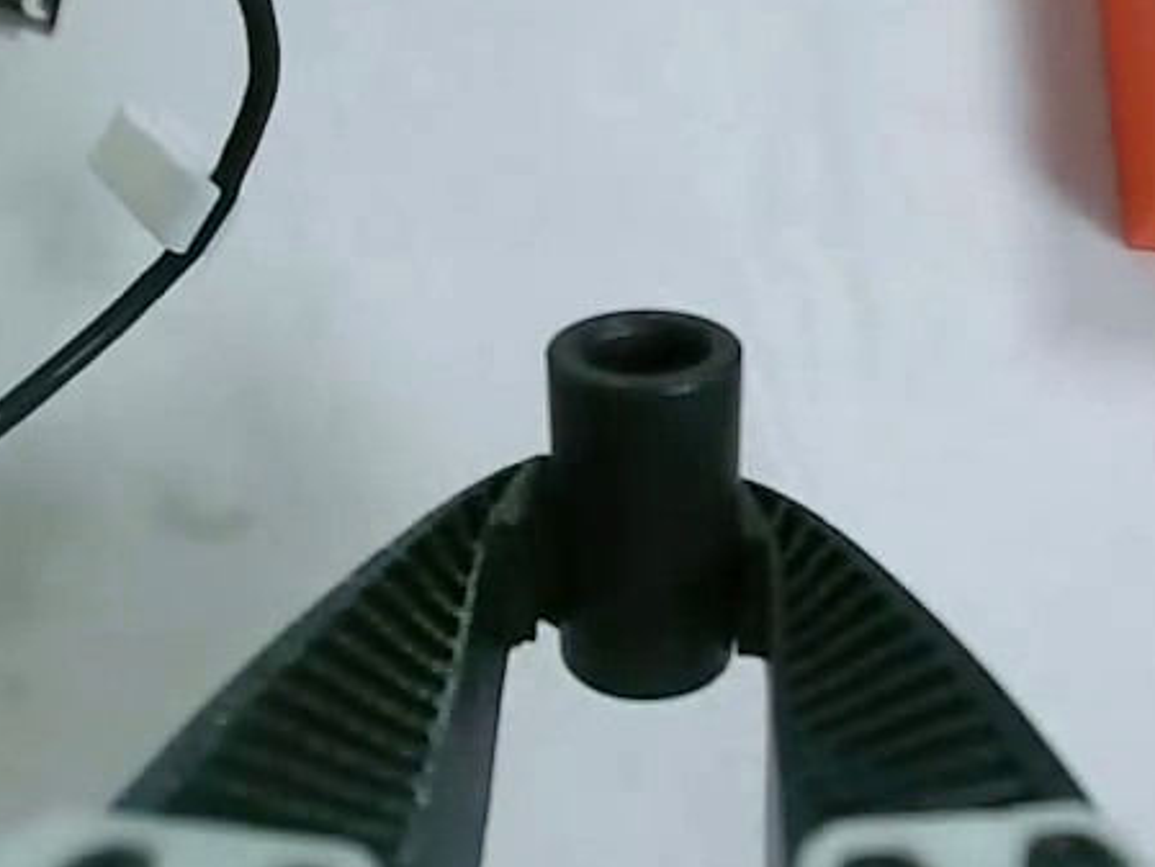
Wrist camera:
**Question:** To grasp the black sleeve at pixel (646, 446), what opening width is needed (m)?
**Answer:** About 0.023 m

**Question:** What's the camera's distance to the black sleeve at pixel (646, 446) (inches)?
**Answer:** About 4.7 in

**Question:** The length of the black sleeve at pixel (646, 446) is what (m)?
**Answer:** About 0.044 m

